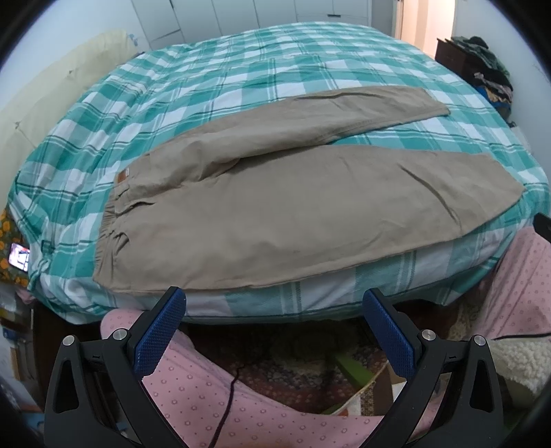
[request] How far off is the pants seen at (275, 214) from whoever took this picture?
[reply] 30.2 cm
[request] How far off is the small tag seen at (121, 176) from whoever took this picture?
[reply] 40.7 cm
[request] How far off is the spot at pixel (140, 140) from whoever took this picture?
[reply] 49.5 cm
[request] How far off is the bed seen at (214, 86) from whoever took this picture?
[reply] 56.9 cm
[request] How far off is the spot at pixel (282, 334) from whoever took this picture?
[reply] 64.5 cm
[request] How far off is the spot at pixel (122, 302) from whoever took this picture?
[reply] 30.6 cm
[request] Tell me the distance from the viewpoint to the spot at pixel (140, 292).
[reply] 26.8 cm
